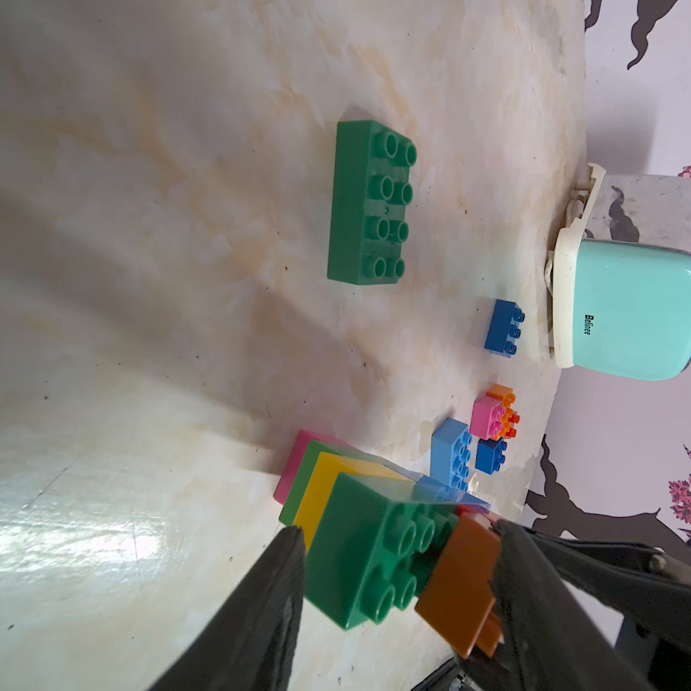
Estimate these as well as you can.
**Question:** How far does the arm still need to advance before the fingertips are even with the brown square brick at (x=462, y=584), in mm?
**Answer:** About 9 millimetres

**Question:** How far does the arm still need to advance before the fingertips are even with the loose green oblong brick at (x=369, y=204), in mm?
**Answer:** About 105 millimetres

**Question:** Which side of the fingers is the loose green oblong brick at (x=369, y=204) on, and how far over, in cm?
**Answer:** Left by 1.1 centimetres

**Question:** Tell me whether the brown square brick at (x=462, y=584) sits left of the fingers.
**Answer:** Nope

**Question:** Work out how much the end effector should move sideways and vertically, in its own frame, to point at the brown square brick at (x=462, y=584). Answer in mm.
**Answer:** Right by 20 millimetres, then down by 27 millimetres

